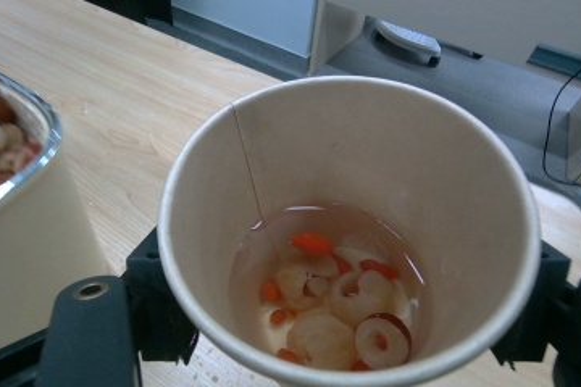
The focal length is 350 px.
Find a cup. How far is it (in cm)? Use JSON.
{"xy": [359, 141], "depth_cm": 10.9}
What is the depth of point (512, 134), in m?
1.44
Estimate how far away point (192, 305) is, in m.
0.06
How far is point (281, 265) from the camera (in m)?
0.12
